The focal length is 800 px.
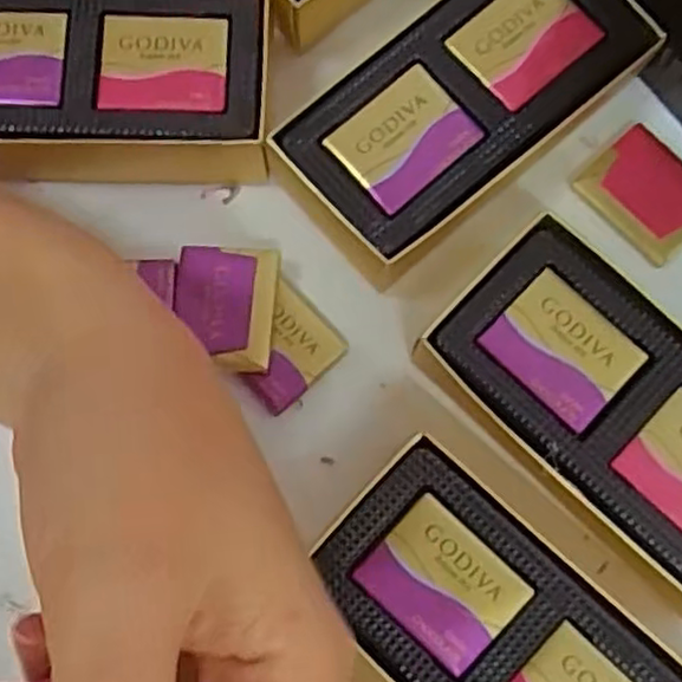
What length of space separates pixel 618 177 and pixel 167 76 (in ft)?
0.488

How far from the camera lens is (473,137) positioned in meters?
0.244

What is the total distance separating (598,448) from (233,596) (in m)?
0.127

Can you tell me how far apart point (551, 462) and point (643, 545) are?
0.033 metres

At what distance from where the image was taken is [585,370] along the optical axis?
0.228m

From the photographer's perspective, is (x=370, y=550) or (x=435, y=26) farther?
(x=435, y=26)

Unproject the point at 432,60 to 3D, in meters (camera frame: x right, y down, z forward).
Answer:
(0.028, -0.086, 0.249)

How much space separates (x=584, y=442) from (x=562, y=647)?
0.181 feet

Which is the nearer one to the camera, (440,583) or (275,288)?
(440,583)

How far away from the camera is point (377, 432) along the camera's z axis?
10.05 inches

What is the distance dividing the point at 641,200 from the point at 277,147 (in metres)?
0.121

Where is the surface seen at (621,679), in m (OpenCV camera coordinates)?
(0.074, 0.089, 0.208)

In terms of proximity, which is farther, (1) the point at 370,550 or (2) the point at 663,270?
(2) the point at 663,270

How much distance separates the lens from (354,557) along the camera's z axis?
0.216 meters

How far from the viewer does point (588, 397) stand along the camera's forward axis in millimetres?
226

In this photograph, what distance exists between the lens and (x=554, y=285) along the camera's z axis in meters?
0.233

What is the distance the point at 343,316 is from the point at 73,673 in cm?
16.6

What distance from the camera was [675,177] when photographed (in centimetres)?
27.0

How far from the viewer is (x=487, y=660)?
0.210m

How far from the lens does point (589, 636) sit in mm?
211

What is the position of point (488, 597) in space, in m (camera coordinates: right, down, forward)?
(0.040, 0.069, 0.212)
